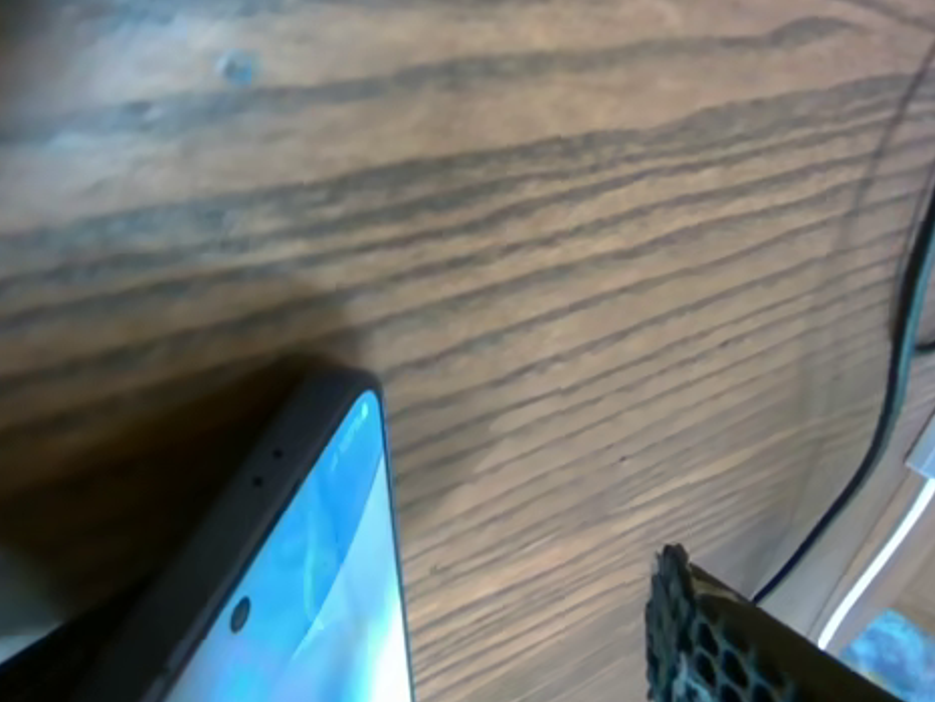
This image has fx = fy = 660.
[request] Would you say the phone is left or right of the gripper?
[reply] left
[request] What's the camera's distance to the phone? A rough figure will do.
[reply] 8 cm
